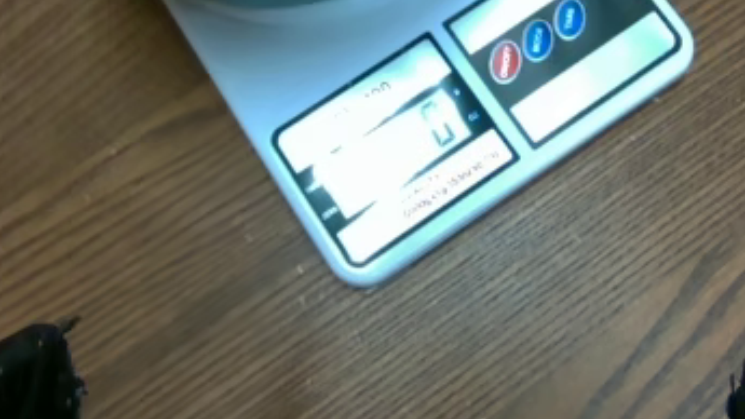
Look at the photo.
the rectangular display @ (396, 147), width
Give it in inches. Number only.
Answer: 2.6
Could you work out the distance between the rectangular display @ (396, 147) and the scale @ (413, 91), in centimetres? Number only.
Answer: 2.1
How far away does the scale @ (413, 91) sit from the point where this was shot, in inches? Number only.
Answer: 9.8
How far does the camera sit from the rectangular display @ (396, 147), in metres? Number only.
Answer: 0.243
